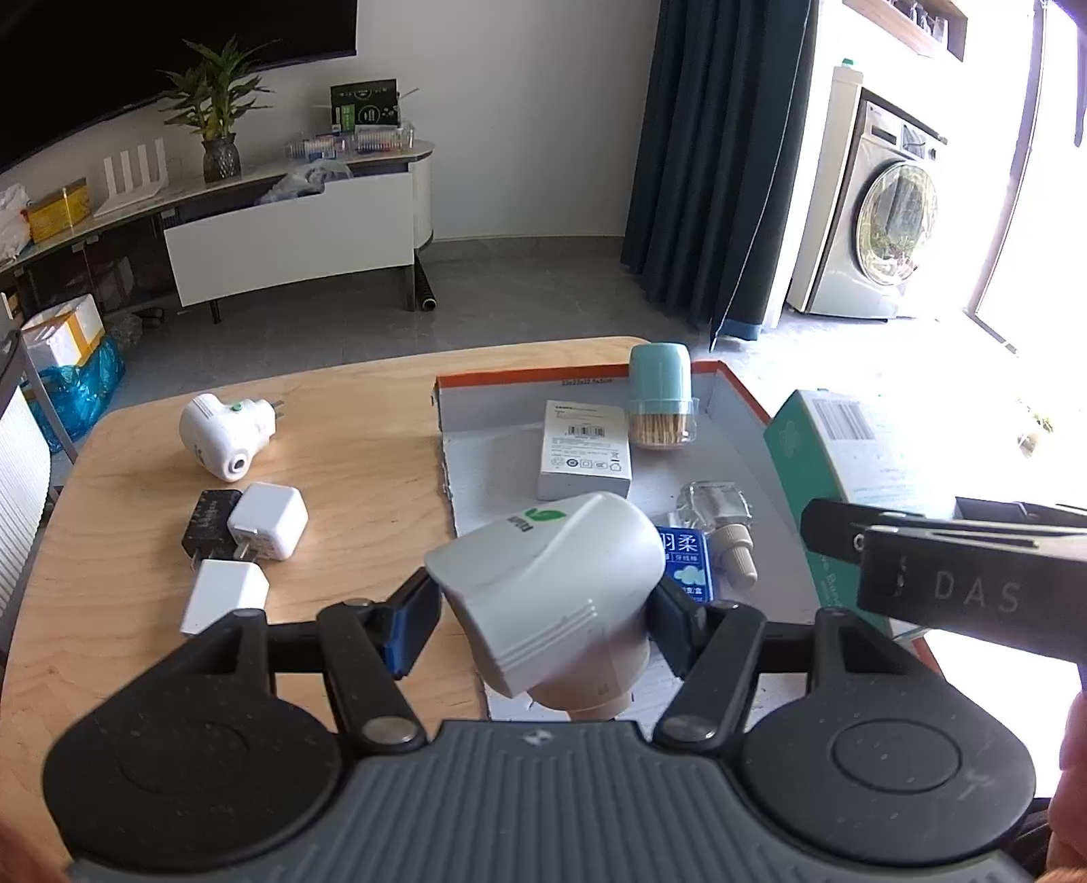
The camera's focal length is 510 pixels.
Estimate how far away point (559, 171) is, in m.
1.492
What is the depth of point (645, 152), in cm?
132.8
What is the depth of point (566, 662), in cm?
11.3
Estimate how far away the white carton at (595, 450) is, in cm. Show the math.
Real size ≈ 5.9 cm
Endpoints: (541, 450), (629, 450)
Size in the image = 629 - 541 = 88 px
Depth = focal length × real size / size in the image = 510 × 5.9 / 88 = 34.2 cm
